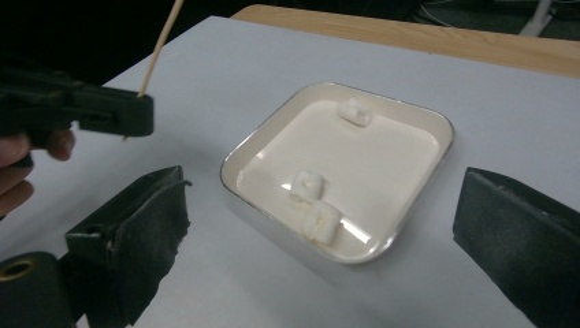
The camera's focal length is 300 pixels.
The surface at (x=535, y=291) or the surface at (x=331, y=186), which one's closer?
surface at (x=535, y=291)
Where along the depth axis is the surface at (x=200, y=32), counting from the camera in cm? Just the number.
50.7
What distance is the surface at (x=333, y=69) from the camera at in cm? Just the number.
34.6
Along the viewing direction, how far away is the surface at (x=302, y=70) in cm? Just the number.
35.7
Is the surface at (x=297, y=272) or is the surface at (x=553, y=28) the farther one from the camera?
surface at (x=553, y=28)
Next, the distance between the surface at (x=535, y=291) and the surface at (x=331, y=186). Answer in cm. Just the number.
17.2
